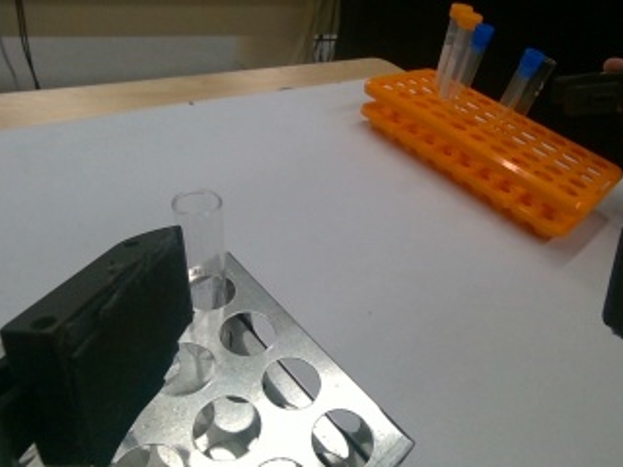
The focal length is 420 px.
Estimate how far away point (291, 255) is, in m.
0.284
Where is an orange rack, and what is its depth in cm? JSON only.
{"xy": [526, 170], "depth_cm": 35.2}
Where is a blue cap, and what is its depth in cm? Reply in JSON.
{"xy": [534, 57], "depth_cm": 33.6}
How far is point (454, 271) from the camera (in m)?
0.309
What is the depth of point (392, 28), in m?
1.376
